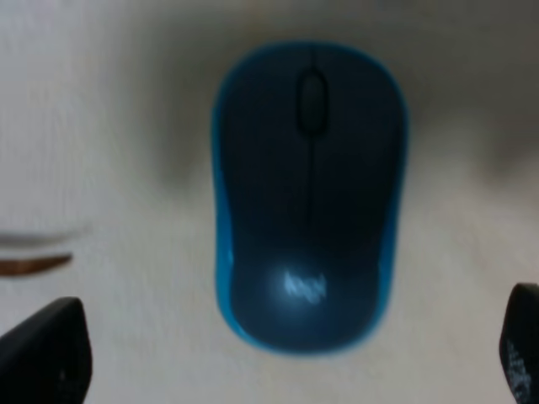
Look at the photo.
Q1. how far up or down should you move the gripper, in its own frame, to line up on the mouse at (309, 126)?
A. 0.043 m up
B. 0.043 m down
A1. A

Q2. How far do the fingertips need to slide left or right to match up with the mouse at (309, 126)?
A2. 0.006 m to the right

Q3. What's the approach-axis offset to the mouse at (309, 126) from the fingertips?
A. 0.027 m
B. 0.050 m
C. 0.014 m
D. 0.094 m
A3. A

